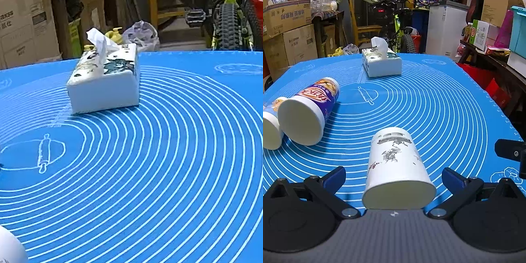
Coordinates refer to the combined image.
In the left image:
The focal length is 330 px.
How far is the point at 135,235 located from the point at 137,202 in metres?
0.04

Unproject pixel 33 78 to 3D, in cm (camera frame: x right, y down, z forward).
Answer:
(-19.6, -10.8, 65.2)

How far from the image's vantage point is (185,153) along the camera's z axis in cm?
33.8

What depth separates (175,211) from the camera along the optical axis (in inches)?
10.62

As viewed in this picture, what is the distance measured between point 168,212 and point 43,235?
0.359 feet

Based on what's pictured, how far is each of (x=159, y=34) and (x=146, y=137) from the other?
2138 mm

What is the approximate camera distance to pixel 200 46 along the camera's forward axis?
2182 millimetres

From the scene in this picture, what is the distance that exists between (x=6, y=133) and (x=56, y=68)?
0.26 meters

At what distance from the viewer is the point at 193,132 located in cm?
37.1

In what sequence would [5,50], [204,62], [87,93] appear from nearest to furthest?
[87,93] < [204,62] < [5,50]

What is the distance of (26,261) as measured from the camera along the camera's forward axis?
23.0cm

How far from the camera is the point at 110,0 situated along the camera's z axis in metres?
1.94

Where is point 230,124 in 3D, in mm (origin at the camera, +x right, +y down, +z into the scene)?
(112, -10, 377)

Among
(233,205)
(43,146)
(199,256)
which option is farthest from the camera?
(43,146)

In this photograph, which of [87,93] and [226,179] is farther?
[87,93]

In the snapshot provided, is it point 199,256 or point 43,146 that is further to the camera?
point 43,146

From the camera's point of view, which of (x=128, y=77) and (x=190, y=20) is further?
(x=190, y=20)

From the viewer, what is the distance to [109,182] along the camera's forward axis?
32.1cm

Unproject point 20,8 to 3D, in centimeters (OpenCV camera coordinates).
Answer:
(-44.4, -47.8, 120.3)

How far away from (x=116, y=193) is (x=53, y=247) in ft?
0.25

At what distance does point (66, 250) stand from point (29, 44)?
117.8 centimetres

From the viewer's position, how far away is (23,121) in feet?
1.59

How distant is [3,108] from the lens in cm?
55.3
